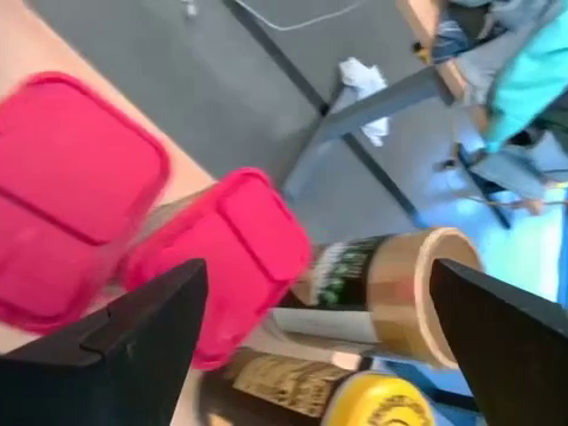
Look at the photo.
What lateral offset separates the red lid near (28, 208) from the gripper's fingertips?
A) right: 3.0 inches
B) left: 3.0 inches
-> B
